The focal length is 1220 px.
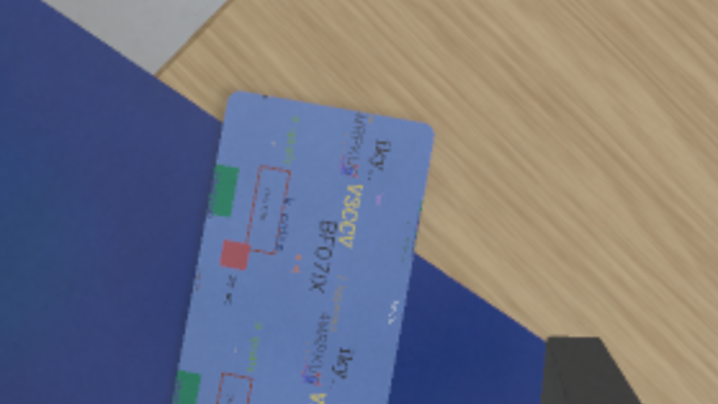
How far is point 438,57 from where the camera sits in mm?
312

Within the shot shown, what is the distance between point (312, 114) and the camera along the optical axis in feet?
1.024

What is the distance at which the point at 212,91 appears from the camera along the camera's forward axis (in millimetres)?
315

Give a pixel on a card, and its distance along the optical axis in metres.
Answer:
(302, 274), 0.312 metres

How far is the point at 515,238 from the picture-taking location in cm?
31.1

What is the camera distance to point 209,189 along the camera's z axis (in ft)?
1.031
